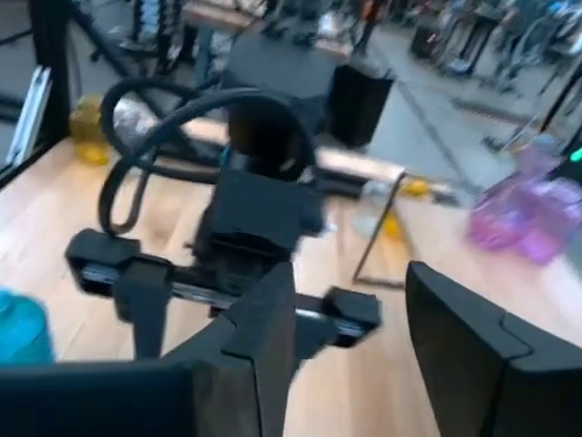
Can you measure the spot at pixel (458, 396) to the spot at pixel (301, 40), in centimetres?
Approx. 23 cm.
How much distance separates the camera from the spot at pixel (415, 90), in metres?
Approx. 4.79 m.
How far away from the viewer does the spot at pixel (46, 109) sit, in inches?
Approx. 25 in.
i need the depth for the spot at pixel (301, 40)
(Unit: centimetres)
Approx. 24 cm.
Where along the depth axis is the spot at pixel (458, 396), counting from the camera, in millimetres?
Approx. 73 mm.
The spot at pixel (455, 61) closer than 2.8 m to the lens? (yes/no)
No.
